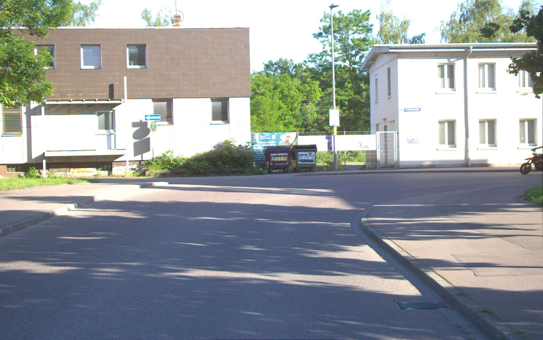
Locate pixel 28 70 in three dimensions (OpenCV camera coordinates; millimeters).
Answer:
(-7854, -3106, 31492)

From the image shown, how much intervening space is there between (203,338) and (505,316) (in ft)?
8.51

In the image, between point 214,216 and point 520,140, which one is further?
point 520,140

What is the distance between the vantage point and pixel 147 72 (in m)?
49.9

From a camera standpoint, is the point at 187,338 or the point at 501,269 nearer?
the point at 187,338

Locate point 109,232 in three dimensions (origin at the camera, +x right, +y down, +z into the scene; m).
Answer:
(-2.86, 1.17, 17.22)

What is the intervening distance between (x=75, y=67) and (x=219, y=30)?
299 inches

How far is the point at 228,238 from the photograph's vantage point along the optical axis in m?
16.0

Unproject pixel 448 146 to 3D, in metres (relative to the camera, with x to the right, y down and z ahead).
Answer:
(9.64, -1.09, 52.11)

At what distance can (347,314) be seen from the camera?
9.02m

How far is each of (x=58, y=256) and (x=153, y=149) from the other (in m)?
36.4

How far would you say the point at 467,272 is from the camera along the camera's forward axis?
11.0m

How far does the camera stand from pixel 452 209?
2019 centimetres

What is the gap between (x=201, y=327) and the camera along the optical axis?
840cm

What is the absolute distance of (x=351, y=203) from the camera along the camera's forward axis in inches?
984

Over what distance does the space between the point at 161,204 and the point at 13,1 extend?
32.8ft

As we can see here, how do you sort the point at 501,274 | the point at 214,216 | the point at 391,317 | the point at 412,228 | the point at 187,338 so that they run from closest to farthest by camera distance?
the point at 187,338 → the point at 391,317 → the point at 501,274 → the point at 412,228 → the point at 214,216

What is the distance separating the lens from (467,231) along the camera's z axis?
15.5m

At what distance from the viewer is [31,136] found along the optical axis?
49.2 m

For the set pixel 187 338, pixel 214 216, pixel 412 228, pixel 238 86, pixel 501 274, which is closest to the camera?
pixel 187 338

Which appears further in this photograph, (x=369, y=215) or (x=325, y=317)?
(x=369, y=215)

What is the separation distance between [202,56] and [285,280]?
39917 mm

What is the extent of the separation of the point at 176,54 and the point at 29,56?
779 inches
